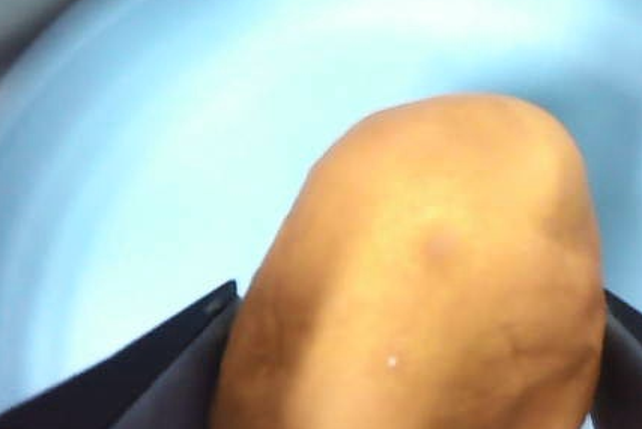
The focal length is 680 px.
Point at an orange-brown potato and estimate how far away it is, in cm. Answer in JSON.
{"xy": [420, 324], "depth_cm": 8.7}
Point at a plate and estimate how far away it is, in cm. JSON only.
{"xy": [127, 178], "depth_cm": 16.6}
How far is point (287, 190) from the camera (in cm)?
16.5
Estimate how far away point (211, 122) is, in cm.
16.8
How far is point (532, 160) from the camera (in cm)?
10.1
